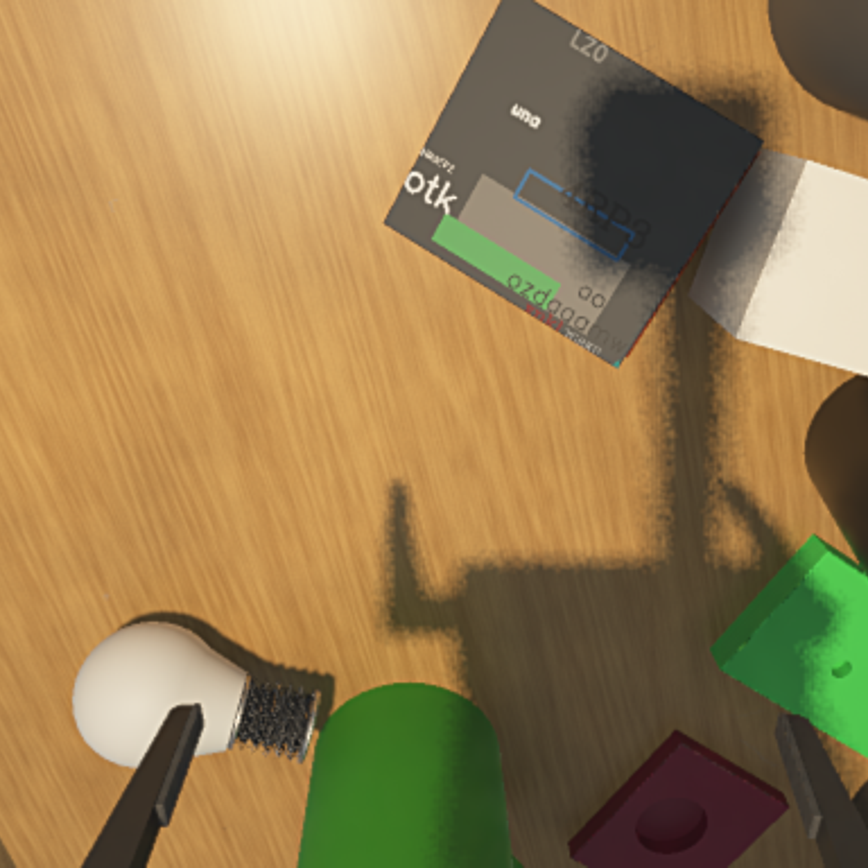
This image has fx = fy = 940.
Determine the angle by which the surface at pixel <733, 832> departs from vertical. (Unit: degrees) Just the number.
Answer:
90
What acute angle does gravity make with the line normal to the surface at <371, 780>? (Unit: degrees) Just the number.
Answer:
90
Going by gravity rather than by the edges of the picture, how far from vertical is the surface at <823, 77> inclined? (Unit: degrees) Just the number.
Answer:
0
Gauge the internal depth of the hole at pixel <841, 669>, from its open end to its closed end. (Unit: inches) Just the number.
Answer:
0.2
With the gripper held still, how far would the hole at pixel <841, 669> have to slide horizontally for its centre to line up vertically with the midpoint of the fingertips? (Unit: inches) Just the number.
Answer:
7.2
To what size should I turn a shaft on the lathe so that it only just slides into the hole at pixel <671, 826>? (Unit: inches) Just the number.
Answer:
1.2
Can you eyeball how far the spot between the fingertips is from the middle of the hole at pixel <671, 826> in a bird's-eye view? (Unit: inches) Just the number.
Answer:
8.3
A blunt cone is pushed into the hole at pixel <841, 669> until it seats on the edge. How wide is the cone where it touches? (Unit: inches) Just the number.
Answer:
0.3
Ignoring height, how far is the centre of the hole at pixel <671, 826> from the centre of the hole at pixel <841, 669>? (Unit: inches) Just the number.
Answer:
3.7
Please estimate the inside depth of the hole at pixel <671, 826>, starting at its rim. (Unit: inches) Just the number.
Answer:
0.3
